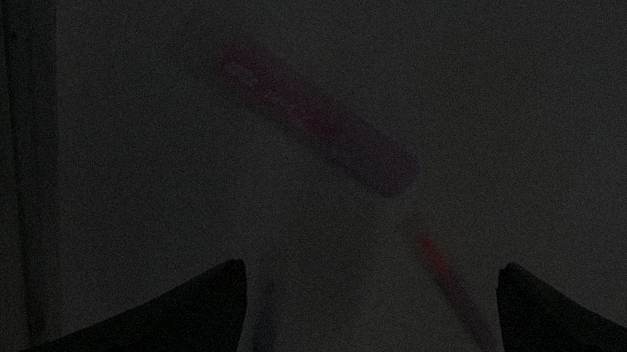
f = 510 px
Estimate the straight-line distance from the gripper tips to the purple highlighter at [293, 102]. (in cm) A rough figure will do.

9

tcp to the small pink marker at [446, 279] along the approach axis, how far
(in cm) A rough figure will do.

7

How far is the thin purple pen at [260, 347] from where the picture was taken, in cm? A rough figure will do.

29

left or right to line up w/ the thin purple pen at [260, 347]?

left

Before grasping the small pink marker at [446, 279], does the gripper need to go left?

No

